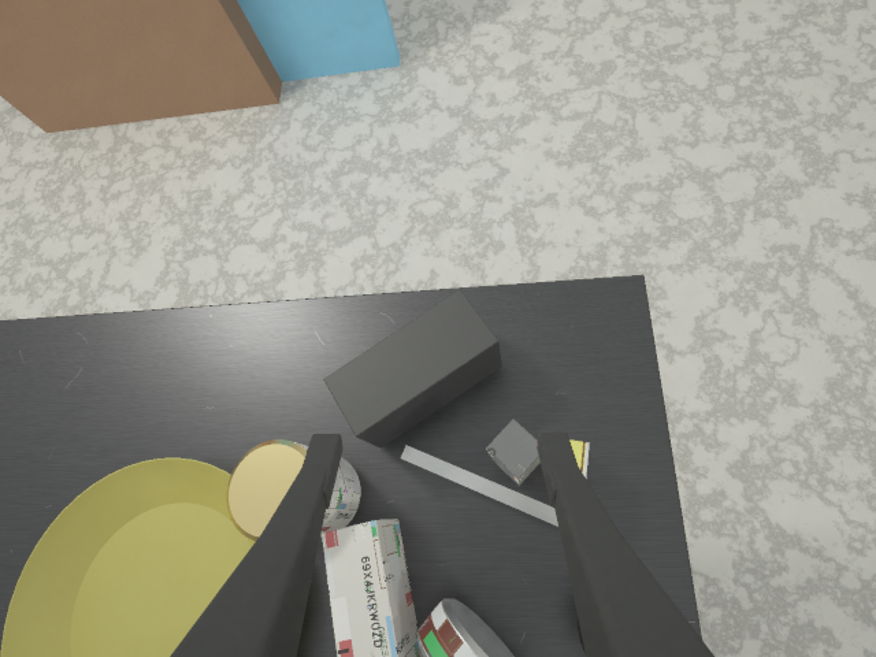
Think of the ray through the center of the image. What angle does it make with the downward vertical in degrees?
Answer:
21
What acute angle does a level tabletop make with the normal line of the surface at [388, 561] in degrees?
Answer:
1
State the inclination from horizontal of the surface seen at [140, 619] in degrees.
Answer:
0
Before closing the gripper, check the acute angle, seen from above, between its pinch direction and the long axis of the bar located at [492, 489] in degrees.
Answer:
23
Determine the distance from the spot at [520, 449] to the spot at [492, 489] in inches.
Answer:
3.6
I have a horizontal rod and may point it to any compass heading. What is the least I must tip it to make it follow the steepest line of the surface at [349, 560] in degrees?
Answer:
0
